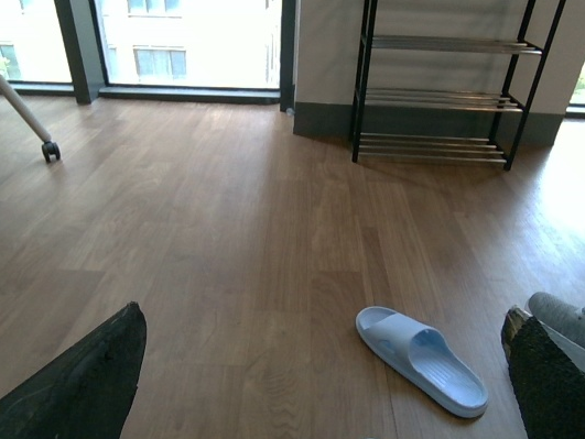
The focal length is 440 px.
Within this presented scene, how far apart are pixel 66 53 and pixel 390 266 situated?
155.5cm

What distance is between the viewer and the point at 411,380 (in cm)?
66.3

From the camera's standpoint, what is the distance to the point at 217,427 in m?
0.60

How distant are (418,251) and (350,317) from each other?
0.853 feet

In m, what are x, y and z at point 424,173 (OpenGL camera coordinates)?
(0.382, 0.133, -1.284)

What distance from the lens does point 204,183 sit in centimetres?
120.7

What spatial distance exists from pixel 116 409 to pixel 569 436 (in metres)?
0.09

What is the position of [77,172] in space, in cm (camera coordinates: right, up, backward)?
(-62.2, 13.7, -125.2)

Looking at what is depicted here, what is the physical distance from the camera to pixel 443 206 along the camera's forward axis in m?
1.12

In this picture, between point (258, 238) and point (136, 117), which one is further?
point (136, 117)

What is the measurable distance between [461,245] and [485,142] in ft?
2.08

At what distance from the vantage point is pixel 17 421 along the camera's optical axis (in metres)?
0.06

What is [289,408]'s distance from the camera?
627 mm

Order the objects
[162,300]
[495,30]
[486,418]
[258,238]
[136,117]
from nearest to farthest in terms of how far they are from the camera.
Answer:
[486,418] → [162,300] → [258,238] → [495,30] → [136,117]

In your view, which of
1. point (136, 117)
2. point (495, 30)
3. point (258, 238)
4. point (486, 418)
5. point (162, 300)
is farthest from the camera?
point (136, 117)

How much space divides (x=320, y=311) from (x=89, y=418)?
2.404 ft

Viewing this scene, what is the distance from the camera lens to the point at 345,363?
0.70m

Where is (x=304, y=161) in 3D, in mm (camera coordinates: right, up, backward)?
(36, 176, -1338)

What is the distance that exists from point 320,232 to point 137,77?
4.815 ft

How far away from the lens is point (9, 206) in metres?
1.08

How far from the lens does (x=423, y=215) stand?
108.5 centimetres

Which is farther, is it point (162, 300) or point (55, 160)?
point (55, 160)

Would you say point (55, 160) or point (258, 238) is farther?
point (55, 160)
